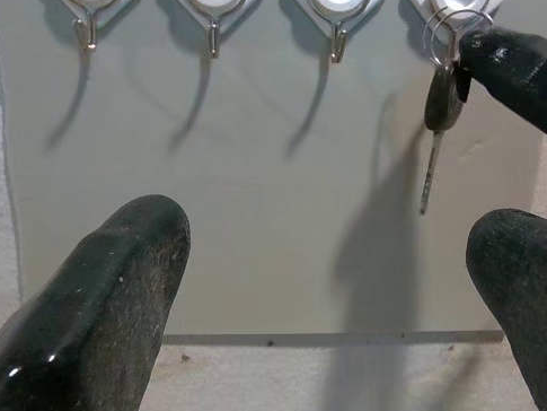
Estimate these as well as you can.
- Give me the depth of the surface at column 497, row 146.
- 0.244 m
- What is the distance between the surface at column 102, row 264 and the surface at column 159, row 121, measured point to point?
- 0.179 m
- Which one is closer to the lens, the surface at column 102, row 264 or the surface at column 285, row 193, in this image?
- The surface at column 102, row 264
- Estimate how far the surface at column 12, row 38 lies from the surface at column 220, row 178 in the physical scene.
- 0.121 m
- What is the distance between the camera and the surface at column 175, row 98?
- 0.235 m
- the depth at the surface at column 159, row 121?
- 0.238 m
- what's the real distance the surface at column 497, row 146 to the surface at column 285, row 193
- 0.120 m
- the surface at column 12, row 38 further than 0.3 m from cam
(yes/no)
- No
